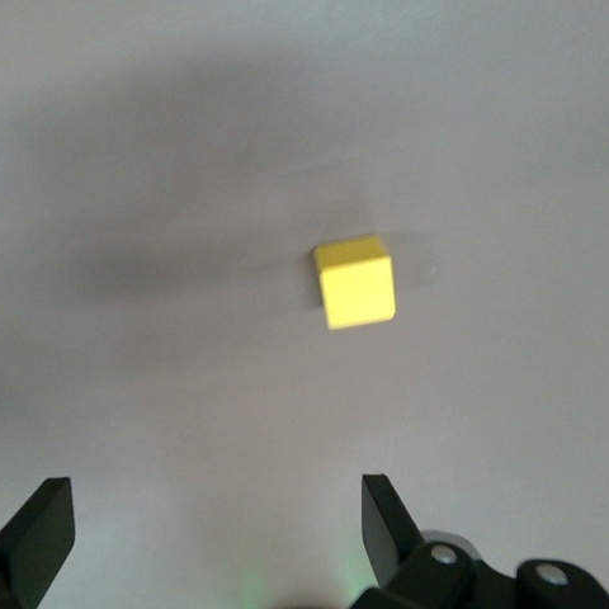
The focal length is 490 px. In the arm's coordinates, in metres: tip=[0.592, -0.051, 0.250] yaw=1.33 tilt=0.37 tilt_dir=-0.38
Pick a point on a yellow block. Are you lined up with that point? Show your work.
Yellow block: at (355, 272)
Spot straight below the gripper: (250, 231)
Error right in the picture ≈ 0.077 m
Error up in the picture ≈ -0.016 m
Picture right, in the arm's axes = (cos(yaw), sin(yaw)) = (cos(1.33), sin(1.33)) = (0.238, 0.971)
Picture up, in the arm's axes = (-sin(yaw), cos(yaw)) = (-0.971, 0.238)
Move = error right × picture right + error up × picture up = 0.077 × (0.238, 0.971) + (-0.016) × (-0.971, 0.238) = (0.034, 0.071) m
Target = tip + move = (0.592, -0.051) + (0.034, 0.071) = (0.626, 0.020) m
Distance to move = √(0.034² + 0.071²) = 0.079 m
Lined up (within 0.02 m)? 0.079 ≥ 0.02, so no
